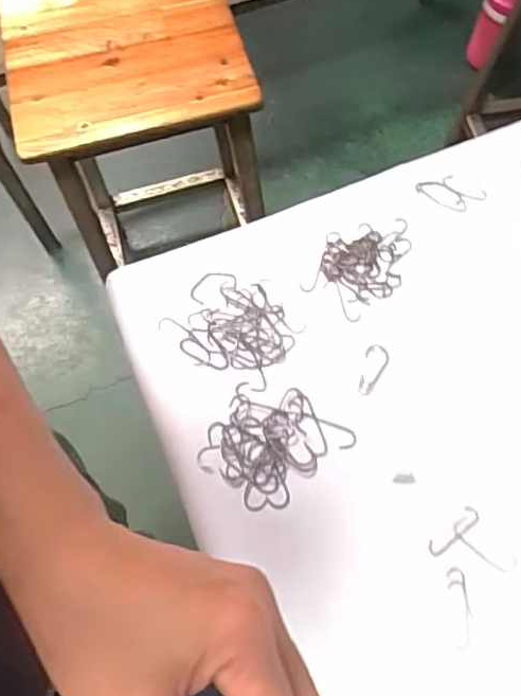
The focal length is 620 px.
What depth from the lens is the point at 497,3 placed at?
1379 millimetres

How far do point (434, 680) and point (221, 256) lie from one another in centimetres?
30.5

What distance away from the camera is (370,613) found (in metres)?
0.385

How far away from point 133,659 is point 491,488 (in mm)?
276

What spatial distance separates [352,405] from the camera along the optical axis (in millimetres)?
425

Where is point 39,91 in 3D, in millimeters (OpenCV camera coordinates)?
(-274, -319, 747)

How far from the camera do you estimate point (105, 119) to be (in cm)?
73.1

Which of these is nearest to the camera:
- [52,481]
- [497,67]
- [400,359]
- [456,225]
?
[52,481]

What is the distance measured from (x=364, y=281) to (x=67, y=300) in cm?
98.9

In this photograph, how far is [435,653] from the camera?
0.376 metres

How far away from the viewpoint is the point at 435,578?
0.389m

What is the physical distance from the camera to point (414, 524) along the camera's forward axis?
39.9 centimetres

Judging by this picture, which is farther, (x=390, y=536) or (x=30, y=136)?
(x=30, y=136)

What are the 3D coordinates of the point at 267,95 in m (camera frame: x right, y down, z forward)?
(0.018, -0.665, 1.570)

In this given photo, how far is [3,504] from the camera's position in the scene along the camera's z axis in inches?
8.88

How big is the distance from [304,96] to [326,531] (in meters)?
1.392

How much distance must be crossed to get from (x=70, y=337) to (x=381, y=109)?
3.145ft

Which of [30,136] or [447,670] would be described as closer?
[447,670]

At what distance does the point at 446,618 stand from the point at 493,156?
1.155 ft

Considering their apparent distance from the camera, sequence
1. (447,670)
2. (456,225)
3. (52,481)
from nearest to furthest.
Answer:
(52,481), (447,670), (456,225)

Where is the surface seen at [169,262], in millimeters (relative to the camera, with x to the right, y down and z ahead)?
(-69, -66, 471)

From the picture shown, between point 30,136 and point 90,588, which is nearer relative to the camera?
point 90,588

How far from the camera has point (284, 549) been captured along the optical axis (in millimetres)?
398
